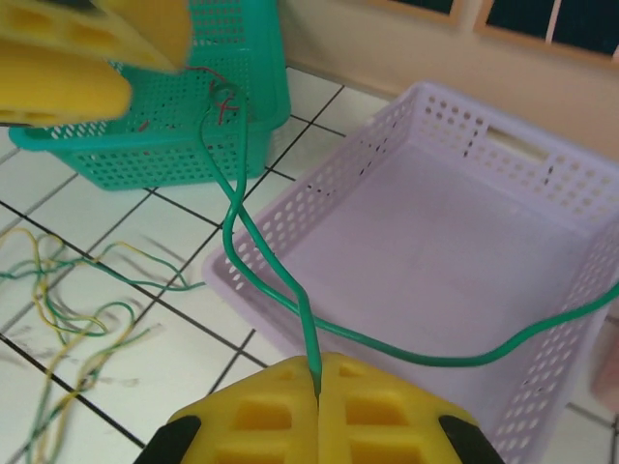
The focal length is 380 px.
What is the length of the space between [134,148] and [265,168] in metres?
0.159

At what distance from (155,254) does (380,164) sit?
0.277 m

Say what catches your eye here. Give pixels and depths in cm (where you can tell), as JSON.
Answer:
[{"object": "red wire", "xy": [222, 105]}, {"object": "green cable", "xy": [302, 300]}, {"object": "lavender basket", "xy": [455, 242], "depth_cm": 40.3}]

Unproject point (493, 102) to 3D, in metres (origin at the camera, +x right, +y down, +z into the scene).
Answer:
(0.245, -0.177, 0.503)

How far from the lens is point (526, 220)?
419 millimetres

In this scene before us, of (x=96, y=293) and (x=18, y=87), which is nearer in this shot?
(x=18, y=87)

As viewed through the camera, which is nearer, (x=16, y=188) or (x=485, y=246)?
(x=485, y=246)

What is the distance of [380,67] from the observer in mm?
551

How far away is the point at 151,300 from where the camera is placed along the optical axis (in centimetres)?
36.7

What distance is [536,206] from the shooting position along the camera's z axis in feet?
1.401

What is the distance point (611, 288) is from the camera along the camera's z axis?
28.4 cm

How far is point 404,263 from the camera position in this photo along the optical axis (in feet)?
1.275

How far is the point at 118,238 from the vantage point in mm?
408

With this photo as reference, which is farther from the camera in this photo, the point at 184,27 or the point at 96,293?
the point at 96,293

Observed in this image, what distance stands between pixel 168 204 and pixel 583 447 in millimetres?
448

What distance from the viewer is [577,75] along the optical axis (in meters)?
0.434

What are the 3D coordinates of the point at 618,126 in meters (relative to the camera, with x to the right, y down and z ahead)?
(0.367, -0.130, 0.449)

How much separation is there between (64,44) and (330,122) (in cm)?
44.9
